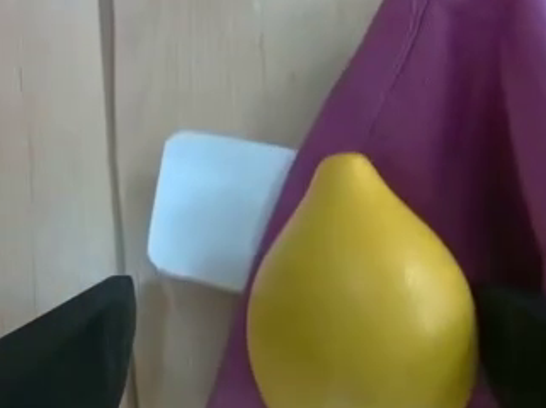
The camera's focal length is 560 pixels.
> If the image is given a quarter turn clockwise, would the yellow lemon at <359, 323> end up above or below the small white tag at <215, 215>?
below
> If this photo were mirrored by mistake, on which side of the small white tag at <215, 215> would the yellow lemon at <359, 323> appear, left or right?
left
